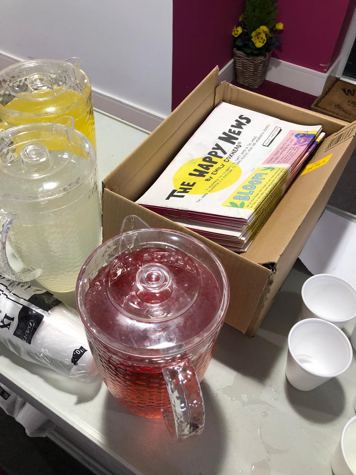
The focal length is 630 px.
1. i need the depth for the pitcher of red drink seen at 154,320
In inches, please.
~25.9 in
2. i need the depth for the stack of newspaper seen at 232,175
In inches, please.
~34.3 in
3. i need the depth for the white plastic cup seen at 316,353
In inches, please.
~31.5 in
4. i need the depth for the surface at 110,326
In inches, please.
~26.1 in
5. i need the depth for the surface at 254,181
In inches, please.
~33.6 in
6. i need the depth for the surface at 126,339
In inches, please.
~25.7 in
